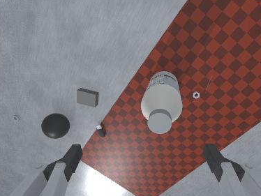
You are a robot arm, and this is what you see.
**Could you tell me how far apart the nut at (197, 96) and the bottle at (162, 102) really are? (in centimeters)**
My estimate is 16 centimeters.

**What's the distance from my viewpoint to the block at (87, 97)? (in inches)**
15 inches or so.

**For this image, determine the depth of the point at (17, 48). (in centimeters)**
The point at (17, 48) sits about 40 centimeters away.

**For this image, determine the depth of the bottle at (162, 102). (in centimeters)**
I'd estimate 21 centimeters.

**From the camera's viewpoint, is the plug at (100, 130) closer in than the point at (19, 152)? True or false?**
True

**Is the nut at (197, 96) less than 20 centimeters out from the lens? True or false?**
False

